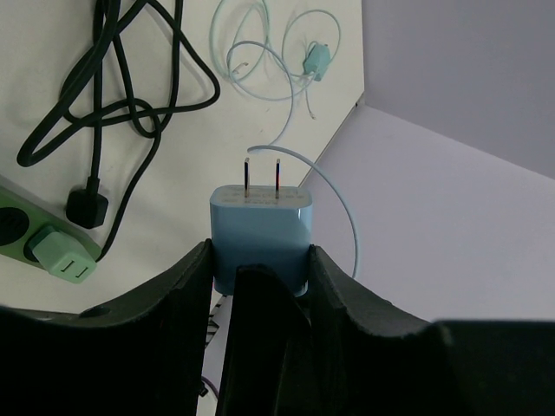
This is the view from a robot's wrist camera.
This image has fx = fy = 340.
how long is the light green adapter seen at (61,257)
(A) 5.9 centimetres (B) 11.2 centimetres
(A) 5.9 centimetres

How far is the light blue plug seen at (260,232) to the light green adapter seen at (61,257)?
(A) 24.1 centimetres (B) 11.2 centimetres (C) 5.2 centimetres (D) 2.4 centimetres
(A) 24.1 centimetres

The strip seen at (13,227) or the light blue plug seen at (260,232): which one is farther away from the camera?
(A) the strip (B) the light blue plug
(A) the strip

